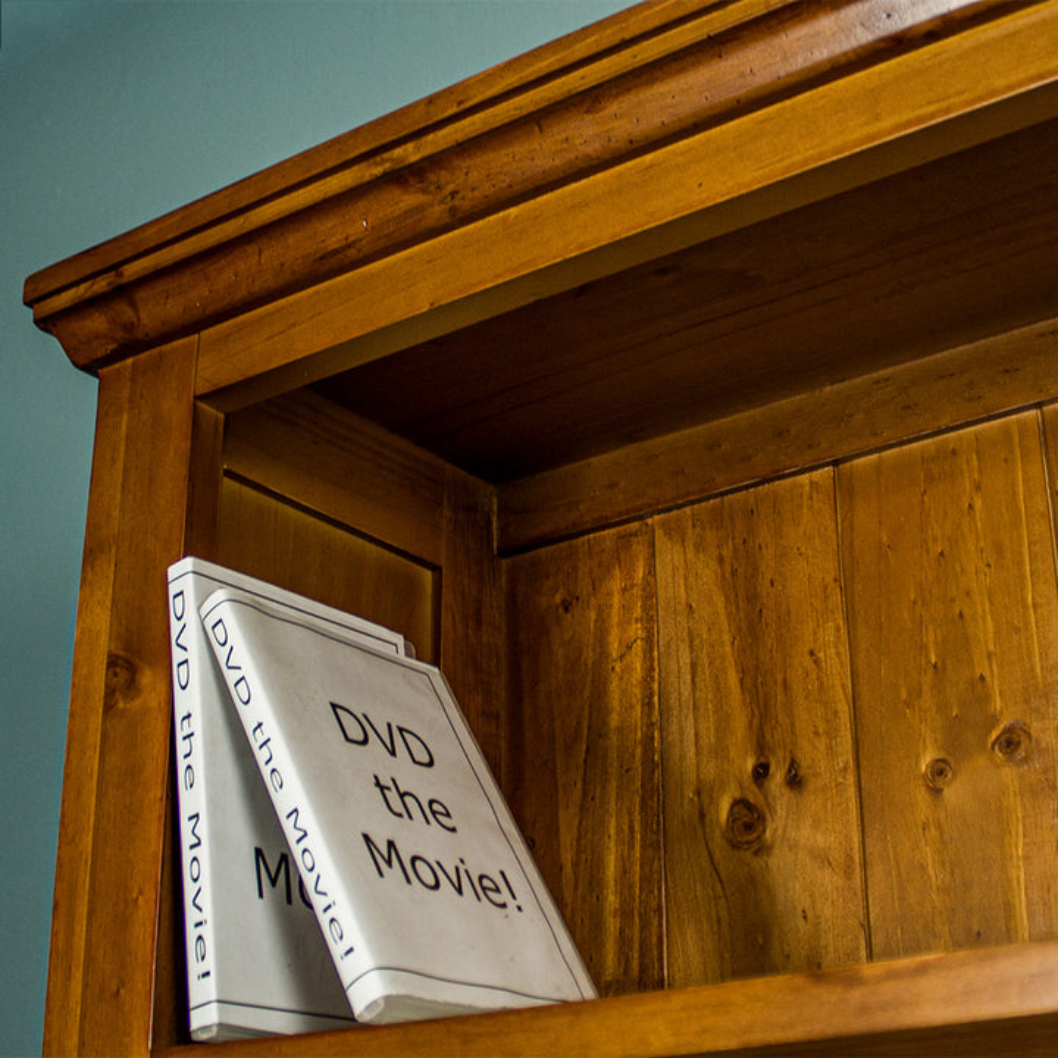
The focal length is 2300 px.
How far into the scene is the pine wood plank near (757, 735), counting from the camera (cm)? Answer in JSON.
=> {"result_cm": 110.4}
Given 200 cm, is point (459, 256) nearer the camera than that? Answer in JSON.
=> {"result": true}
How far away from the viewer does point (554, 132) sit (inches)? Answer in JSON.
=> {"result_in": 38.5}
